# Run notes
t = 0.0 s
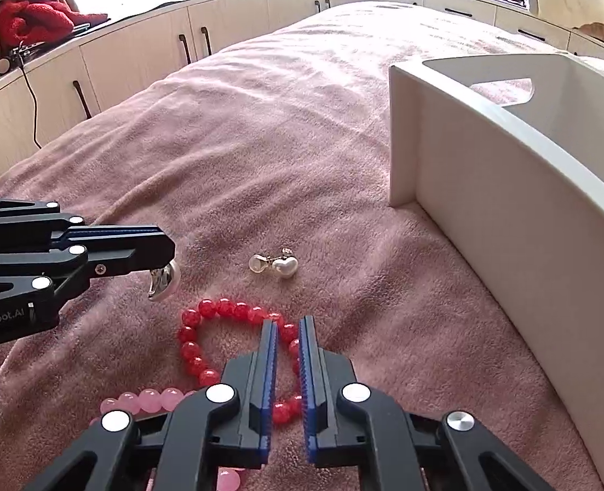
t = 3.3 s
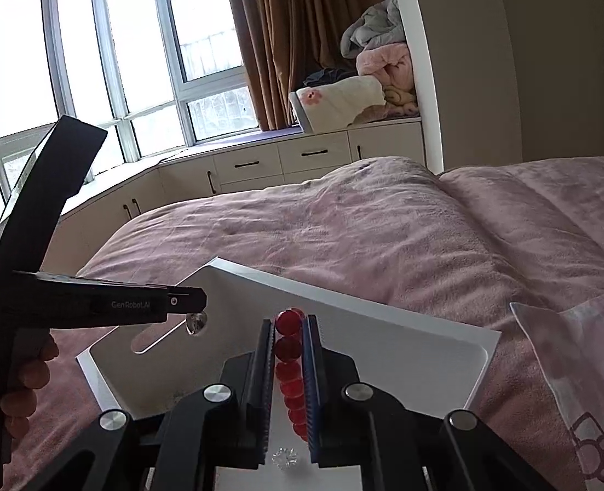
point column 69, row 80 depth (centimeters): 169
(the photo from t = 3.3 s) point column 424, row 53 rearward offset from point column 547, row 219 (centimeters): 69
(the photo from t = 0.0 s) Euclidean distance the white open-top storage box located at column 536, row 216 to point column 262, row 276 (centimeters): 14
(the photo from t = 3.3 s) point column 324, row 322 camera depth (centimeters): 25
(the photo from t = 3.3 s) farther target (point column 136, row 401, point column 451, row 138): point column 451, row 138
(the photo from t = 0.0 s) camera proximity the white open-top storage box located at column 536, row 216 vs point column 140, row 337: white open-top storage box located at column 536, row 216
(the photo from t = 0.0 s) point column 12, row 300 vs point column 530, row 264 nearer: point column 12, row 300
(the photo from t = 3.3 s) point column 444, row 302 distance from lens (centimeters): 30
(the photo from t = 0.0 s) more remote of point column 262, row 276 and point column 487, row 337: point column 262, row 276
